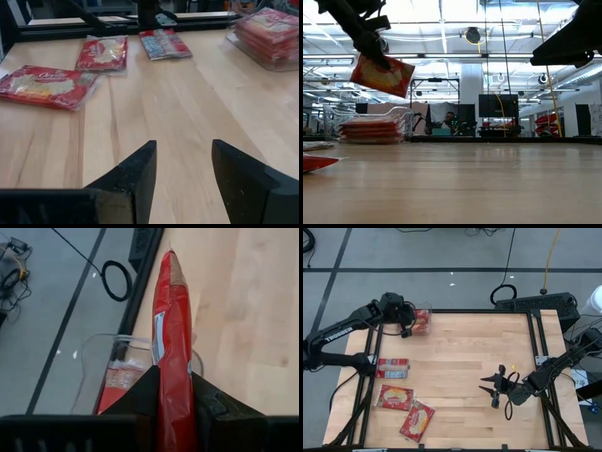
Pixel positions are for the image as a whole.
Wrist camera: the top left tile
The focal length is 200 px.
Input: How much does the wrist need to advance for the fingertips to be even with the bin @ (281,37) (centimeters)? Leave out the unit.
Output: 34.5
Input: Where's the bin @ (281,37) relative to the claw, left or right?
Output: right
